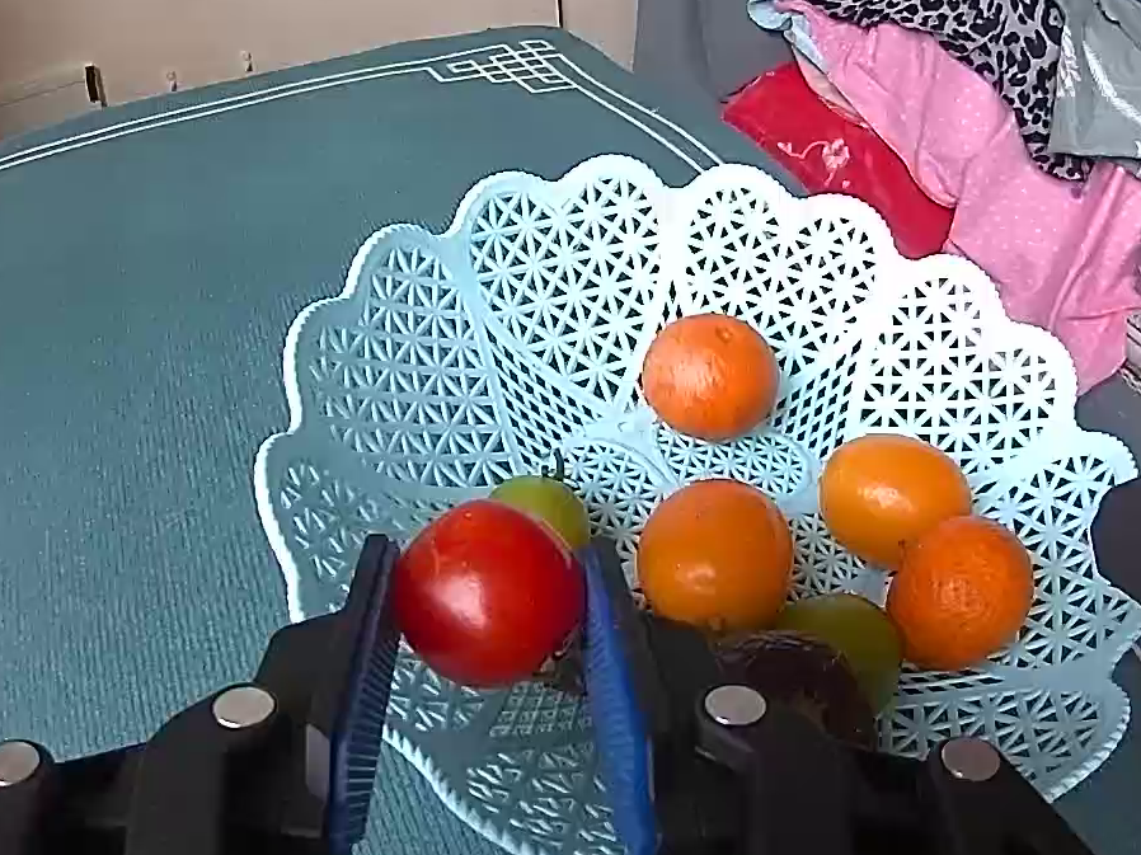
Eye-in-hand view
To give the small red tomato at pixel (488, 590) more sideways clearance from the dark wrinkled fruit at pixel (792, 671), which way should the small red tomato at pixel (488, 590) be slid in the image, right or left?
Left.
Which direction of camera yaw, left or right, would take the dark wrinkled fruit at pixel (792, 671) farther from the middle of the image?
Left.
